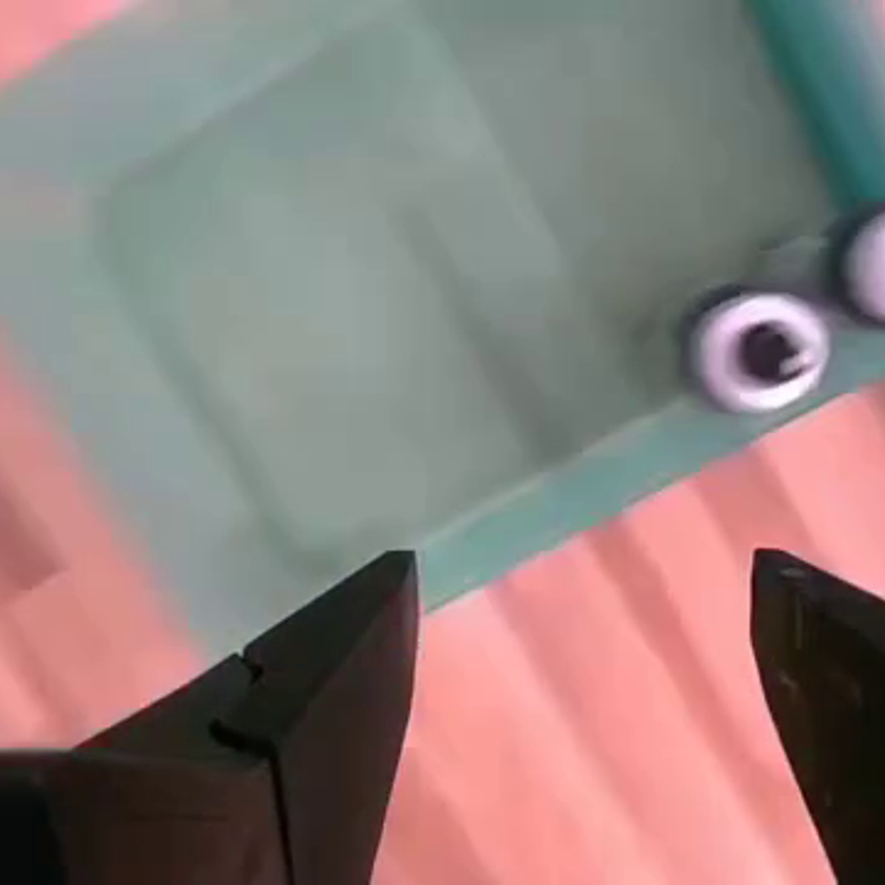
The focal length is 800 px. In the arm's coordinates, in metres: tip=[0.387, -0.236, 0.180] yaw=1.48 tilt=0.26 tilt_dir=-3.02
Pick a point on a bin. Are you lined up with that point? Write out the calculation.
Bin: at (333, 320)
Spot straight below the gripper: (571, 442)
Gap right in the picture ≈ -0.086 m
Gap up in the picture ≈ 0.044 m
Picture right, in the arm's axes = (cos(yaw), sin(yaw)) = (cos(1.48), sin(1.48)) = (0.091, 0.996)
Picture up, in the arm's axes = (-sin(yaw), cos(yaw)) = (-0.996, 0.091)
Move = gap right · picture right + gap up · picture up = -0.086 · (0.091, 0.996) + 0.044 · (-0.996, 0.091) = (-0.052, -0.082) m
New position = tip + move = (0.387, -0.236) + (-0.052, -0.082) = (0.335, -0.318) m
Distance to move = √((-0.052)² + (-0.082)²) = 0.097 m
Lined up (within 0.02 m)? 0.097 ≥ 0.02, so no
